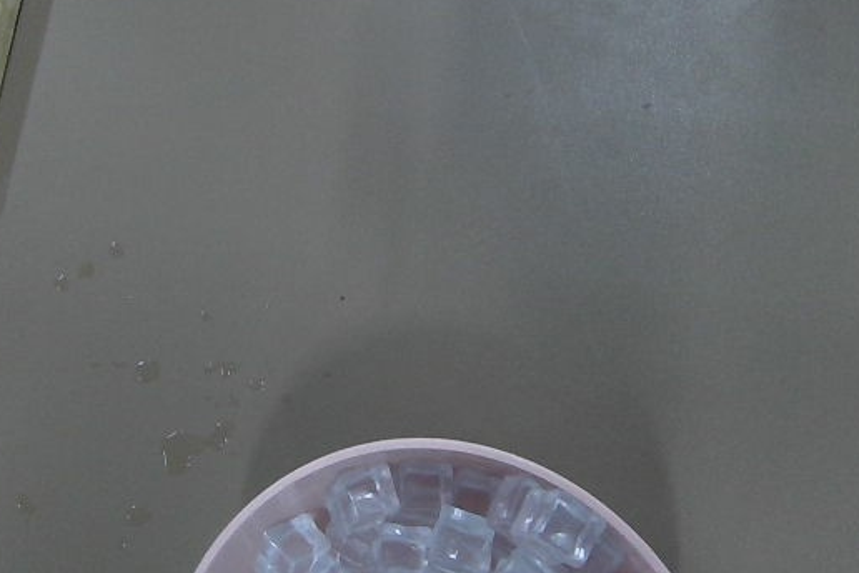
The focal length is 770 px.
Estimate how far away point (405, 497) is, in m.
0.31
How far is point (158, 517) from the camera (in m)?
0.40
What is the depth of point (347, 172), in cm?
39.6
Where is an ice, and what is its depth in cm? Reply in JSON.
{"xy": [555, 523], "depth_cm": 27.4}
